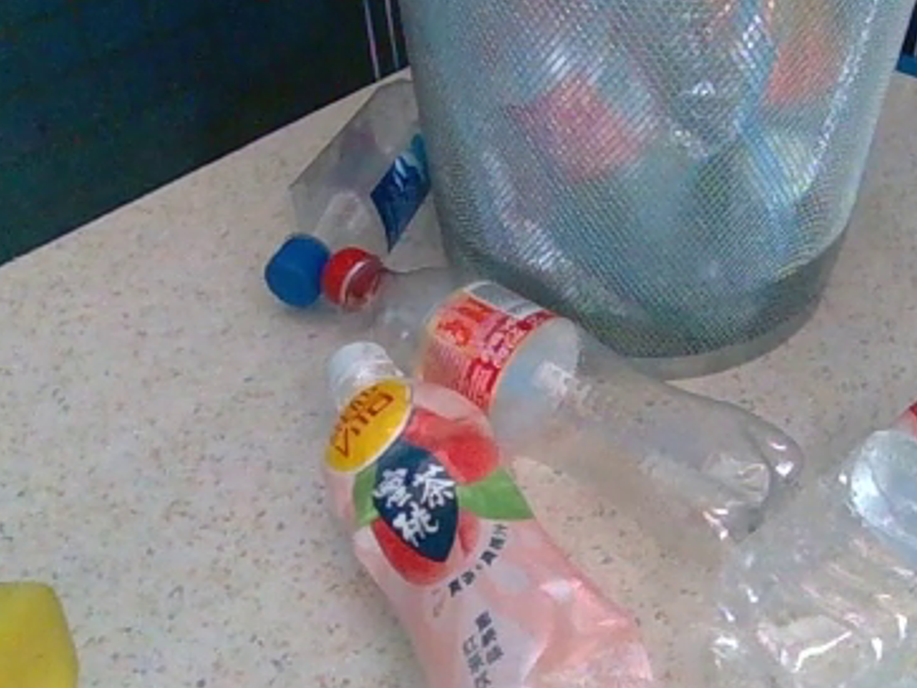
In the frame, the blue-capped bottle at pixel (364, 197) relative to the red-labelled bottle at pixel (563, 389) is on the left.
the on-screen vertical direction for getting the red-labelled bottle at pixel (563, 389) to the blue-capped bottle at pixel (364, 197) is up
